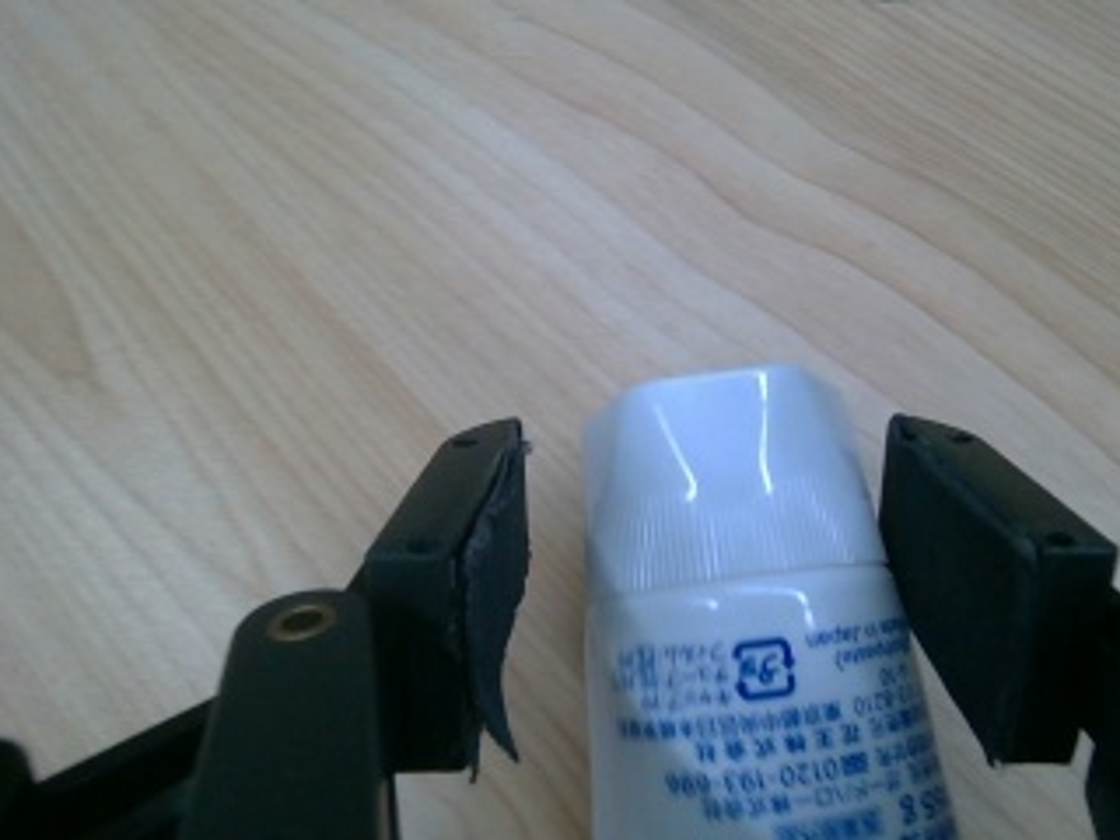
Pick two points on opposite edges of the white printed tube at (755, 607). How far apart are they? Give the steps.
Real span ≈ 3.4 cm
Edges: (591, 614), (899, 601)
Span in pixels = √((899 - 591)² + (614 - 601)²) = 308 px
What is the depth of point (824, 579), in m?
0.080
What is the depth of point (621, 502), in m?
0.087
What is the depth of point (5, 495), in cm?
12.5
